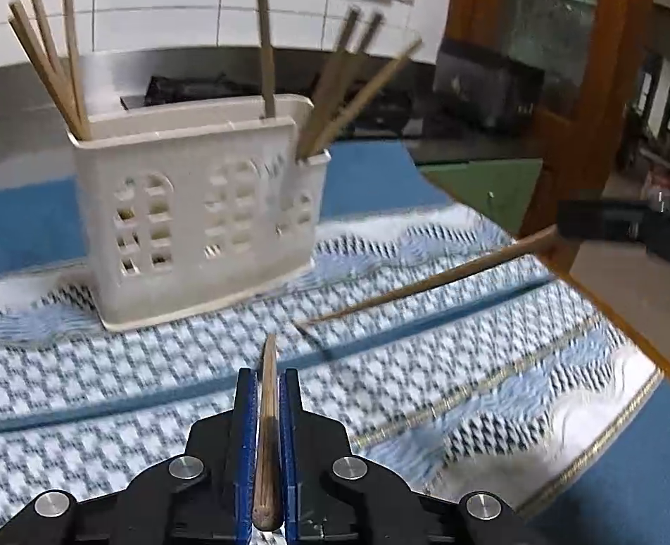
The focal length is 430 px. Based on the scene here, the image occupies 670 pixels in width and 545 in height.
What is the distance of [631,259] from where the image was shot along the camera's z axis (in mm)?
2655

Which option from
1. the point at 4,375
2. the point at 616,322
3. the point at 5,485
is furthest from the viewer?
the point at 616,322

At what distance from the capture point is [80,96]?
0.22 meters

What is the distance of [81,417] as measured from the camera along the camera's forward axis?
0.722 ft

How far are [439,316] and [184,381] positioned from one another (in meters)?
0.22

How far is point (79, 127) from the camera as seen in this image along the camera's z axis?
0.722ft

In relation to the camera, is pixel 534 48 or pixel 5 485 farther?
pixel 534 48

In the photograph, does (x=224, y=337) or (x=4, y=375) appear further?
(x=224, y=337)

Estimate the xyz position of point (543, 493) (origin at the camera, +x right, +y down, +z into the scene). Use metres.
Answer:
(0.145, 0.144, 0.239)

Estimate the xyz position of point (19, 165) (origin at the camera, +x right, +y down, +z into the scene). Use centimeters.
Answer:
(-48.8, -17.3, 53.4)

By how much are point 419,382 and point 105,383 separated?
8.49 inches

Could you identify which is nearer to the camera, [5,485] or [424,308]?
[5,485]

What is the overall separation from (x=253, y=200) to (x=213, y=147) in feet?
0.18

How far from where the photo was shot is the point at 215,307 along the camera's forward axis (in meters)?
0.33

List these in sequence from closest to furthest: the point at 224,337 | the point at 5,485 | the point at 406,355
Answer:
the point at 5,485
the point at 224,337
the point at 406,355

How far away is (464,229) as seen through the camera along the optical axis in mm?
512

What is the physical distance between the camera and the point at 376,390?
292mm

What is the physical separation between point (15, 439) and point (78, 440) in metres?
0.04

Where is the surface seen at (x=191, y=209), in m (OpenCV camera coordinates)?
(-0.093, -0.041, 0.269)

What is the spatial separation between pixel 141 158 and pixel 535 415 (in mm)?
322

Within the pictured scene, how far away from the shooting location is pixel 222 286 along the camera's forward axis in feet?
1.07

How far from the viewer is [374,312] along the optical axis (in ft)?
1.16

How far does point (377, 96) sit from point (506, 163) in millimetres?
384
